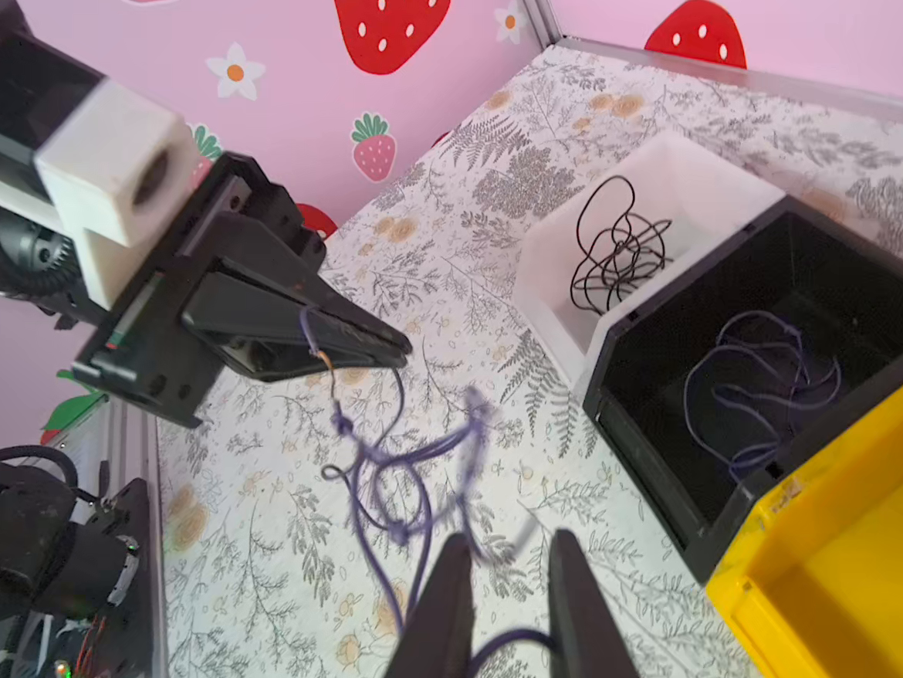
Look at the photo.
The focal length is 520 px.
(1) Pushing the black plastic bin at pixel (870, 310) from its right side in the image, would it travel toward the edge or the middle of the photo?
Solution: the middle
(2) Sweeping sideways from the photo's centre, which direction gets you to the black plastic bin at pixel (870, 310) before you hit the edge, left or right?
Solution: right
